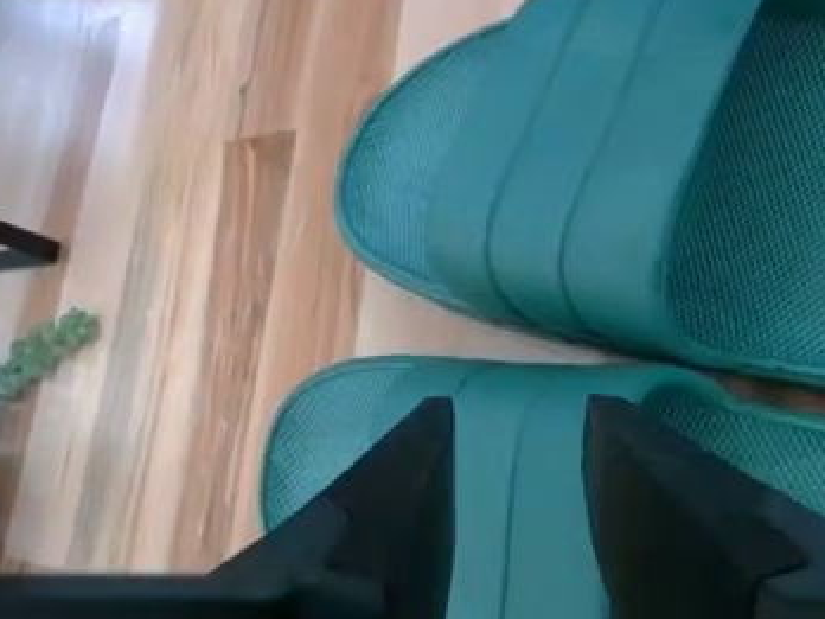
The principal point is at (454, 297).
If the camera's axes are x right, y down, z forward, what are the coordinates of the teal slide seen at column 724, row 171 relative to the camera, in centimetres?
(6.7, -3.1, 18.9)
